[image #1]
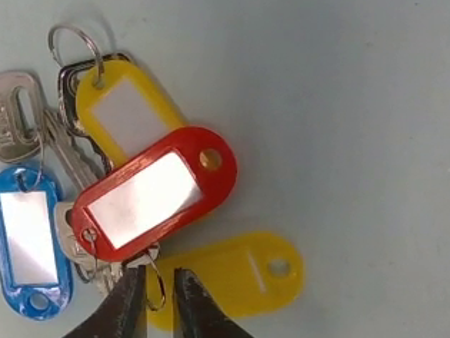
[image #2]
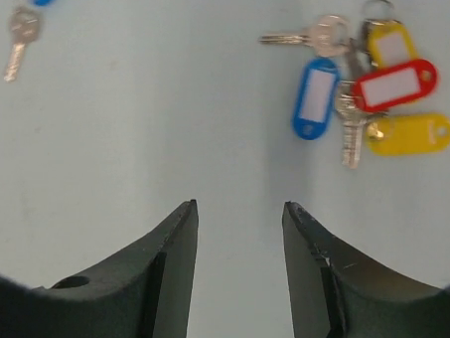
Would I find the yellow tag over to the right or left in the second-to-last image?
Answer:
Left.
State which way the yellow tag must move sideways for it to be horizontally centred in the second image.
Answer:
Left.
